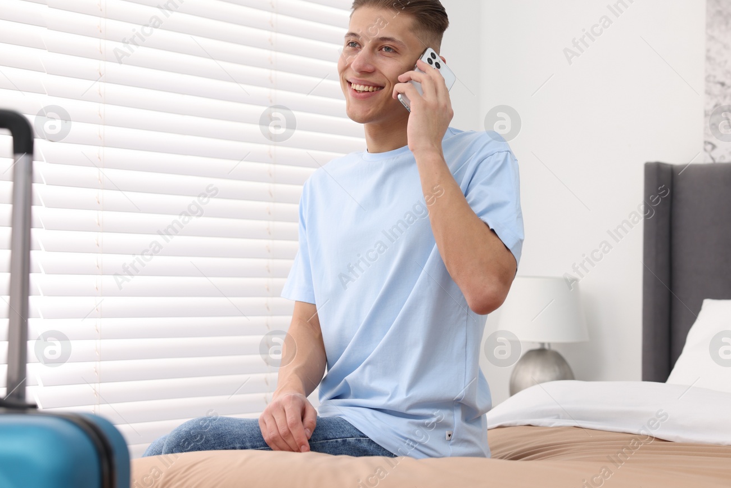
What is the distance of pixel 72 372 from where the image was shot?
2.36 m

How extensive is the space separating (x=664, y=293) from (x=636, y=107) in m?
0.80

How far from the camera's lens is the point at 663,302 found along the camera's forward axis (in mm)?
2680

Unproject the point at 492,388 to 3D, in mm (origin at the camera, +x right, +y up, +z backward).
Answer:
(611, -693, -3474)

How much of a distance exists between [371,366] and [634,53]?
2.26 metres

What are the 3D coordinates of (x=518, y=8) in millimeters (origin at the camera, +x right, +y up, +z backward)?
(733, 1132, -3442)

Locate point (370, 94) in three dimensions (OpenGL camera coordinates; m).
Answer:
(0.01, 0.29, -1.42)

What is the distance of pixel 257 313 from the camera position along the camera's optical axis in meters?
2.80

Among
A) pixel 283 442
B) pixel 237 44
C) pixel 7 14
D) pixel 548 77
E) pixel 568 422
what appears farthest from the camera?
pixel 548 77

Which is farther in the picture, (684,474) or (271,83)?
(271,83)

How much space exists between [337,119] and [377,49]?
5.52 ft

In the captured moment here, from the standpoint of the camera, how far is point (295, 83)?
2970mm

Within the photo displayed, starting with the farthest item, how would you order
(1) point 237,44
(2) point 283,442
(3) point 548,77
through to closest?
(3) point 548,77
(1) point 237,44
(2) point 283,442

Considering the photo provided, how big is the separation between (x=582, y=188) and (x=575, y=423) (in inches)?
61.5

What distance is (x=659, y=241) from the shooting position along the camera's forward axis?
270cm

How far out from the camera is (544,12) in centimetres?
333

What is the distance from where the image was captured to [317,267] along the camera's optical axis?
4.82 feet

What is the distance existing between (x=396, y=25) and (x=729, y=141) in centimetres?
182

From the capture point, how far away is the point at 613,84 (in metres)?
3.03

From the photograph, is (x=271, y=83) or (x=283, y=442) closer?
(x=283, y=442)

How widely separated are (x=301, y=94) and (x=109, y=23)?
80cm

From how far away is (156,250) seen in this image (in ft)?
8.37

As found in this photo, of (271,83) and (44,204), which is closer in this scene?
(44,204)
